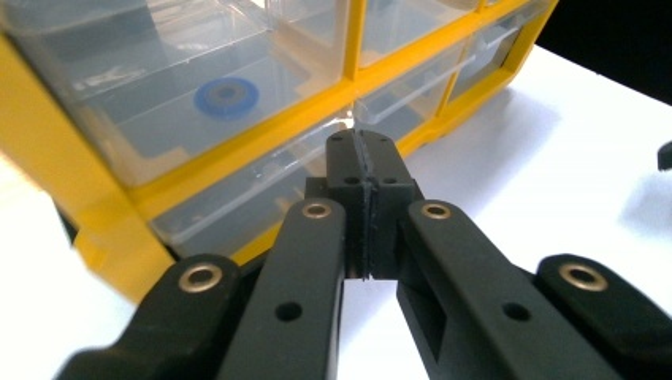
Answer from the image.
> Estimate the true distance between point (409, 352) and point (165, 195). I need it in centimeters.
17.3
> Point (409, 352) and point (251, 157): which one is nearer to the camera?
point (251, 157)
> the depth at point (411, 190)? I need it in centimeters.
9.3
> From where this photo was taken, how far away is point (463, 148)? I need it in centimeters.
32.8
